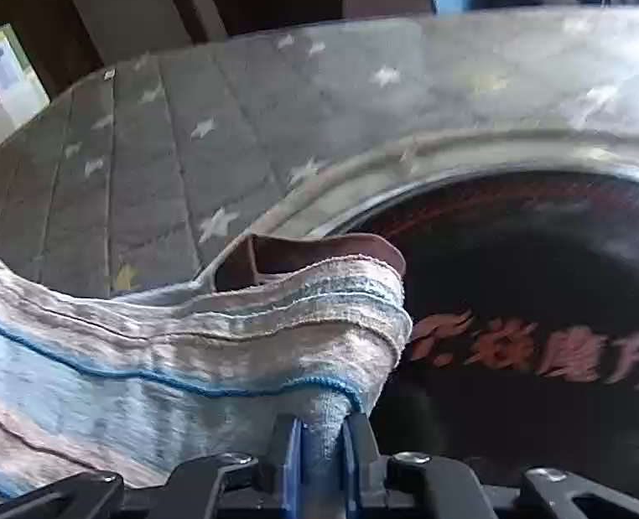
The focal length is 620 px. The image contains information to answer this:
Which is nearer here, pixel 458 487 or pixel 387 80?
pixel 458 487

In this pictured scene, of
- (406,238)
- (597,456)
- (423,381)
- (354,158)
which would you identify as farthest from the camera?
(354,158)

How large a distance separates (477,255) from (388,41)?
0.274 m

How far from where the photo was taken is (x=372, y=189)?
32.5 cm

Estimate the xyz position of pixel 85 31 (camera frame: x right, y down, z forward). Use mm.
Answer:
(-1122, -1102, 2711)

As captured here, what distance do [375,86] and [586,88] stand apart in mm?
146

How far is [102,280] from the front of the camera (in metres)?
0.337

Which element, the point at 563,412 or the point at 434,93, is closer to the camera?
the point at 563,412

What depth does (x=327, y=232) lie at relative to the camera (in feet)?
1.014

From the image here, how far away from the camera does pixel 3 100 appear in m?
3.677

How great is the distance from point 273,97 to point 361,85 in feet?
0.233

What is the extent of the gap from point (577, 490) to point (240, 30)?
8.379ft

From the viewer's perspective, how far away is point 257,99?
1.535ft

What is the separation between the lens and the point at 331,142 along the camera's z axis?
0.376 m

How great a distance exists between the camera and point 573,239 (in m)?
0.253

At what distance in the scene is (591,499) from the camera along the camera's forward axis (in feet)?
0.252

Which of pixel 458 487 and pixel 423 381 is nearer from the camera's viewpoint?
pixel 458 487

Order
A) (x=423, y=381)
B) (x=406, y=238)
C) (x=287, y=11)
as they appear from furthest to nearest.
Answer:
(x=287, y=11) > (x=406, y=238) > (x=423, y=381)

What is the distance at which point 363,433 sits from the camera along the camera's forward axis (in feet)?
0.377

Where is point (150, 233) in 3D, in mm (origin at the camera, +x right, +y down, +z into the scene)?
(-100, -16, 362)

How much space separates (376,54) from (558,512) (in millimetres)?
434

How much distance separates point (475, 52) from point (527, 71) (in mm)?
55

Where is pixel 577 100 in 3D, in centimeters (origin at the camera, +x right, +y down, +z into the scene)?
(14.9, -9.3, 33.1)
